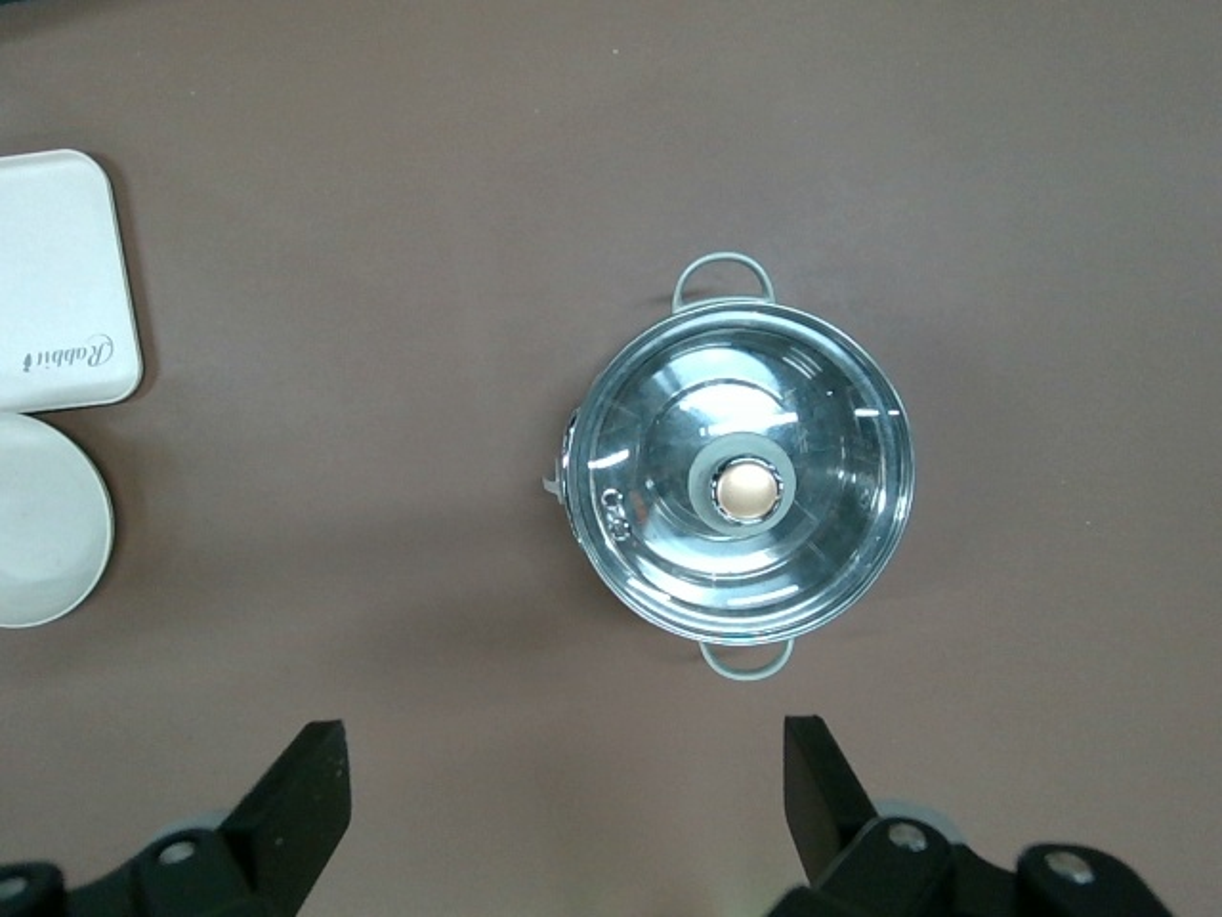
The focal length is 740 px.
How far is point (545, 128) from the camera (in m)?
0.618
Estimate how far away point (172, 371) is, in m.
0.659
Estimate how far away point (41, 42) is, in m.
0.633
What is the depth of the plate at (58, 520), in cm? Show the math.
Real span ≈ 17.1 cm
Opposite edges: (57, 430), (57, 618)
Span in the image = 618 − 430 = 188 px
Depth = focal length × real span ÷ span in the image = 740 × 17.1 ÷ 188 = 67.3 cm
